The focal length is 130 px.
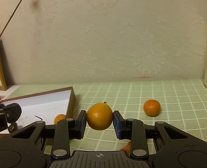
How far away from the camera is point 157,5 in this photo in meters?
0.374

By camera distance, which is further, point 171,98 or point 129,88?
point 129,88

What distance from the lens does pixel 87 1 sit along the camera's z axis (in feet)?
1.418

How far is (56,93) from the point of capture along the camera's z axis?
0.454 meters

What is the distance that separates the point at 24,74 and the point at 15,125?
1.466 ft

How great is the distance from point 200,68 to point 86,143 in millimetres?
471

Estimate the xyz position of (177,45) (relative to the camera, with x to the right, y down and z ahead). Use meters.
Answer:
(0.264, -0.133, 0.417)

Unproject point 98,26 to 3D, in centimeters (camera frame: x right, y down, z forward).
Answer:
(-1.7, -21.1, 46.7)

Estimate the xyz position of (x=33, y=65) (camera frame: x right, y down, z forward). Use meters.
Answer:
(-0.362, -0.097, 0.633)

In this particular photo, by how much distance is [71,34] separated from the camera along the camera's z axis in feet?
1.665

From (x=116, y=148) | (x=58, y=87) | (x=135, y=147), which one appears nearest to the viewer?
(x=135, y=147)

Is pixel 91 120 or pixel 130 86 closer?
pixel 91 120

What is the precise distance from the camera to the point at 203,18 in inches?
13.32

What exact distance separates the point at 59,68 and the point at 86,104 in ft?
0.878

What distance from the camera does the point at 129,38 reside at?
0.459 meters

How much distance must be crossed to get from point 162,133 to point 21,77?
2.685ft

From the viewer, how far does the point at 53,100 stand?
46.1 cm

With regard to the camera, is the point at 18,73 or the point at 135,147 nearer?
the point at 135,147

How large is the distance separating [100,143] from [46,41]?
49.2 centimetres

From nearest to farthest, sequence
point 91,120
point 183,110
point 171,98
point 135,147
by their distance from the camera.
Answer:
1. point 135,147
2. point 91,120
3. point 183,110
4. point 171,98

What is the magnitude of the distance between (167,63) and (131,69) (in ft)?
0.456

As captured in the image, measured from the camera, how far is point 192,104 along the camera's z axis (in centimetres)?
31.4

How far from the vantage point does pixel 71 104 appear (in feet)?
1.249
